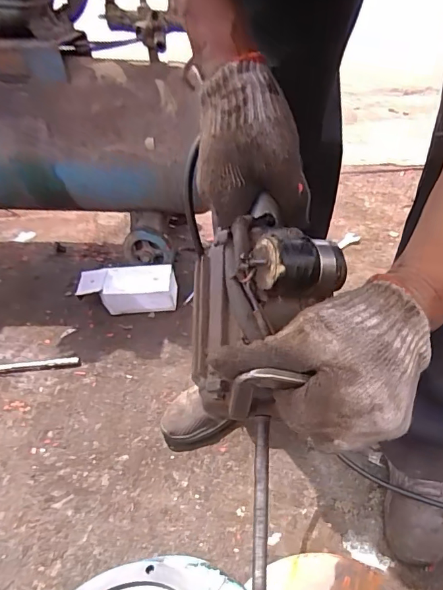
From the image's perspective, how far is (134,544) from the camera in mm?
586

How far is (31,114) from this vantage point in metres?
1.115

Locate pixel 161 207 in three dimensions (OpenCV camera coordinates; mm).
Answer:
(-127, -178, 1216)

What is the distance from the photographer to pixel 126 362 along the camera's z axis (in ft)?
3.120

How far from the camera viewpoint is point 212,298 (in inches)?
13.88

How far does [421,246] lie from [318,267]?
71mm

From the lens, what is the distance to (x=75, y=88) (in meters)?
1.101

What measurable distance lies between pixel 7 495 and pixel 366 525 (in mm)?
566

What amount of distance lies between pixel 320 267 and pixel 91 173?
0.907 metres

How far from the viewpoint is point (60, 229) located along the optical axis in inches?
57.01

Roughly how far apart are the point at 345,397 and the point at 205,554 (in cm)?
45.7

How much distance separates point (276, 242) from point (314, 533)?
45.7 cm

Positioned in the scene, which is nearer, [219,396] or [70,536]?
[219,396]

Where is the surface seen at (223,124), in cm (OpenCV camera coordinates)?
(0.9, -12.0, 39.6)

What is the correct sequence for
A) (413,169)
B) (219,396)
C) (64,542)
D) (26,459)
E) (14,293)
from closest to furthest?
(219,396) → (64,542) → (26,459) → (14,293) → (413,169)

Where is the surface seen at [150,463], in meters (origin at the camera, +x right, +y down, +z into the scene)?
(-0.120, 0.287, 0.712)

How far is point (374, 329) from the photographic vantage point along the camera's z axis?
0.252m

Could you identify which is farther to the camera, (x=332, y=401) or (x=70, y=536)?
(x=70, y=536)

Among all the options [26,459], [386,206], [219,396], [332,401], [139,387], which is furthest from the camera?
[386,206]

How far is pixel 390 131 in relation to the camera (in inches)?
92.57

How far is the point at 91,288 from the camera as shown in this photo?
3.592ft

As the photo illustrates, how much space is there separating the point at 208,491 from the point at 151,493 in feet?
0.295
